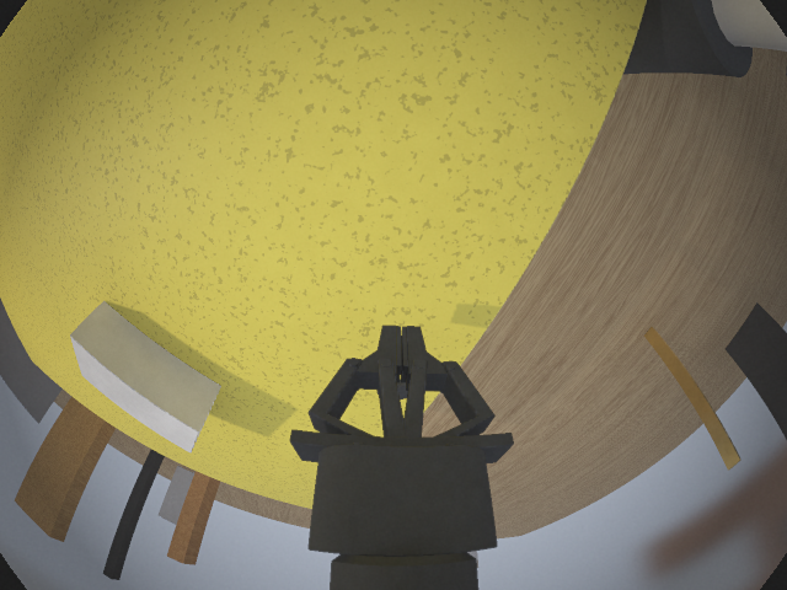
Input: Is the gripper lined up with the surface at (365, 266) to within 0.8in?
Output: no
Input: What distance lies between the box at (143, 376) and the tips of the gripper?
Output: Roughly 9.1in.
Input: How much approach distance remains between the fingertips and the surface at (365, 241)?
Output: 1.3in from the fingertips.
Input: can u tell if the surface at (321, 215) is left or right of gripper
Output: That's left.
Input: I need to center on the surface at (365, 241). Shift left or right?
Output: left
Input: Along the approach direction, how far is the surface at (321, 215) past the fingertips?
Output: Estimated 1.3in.
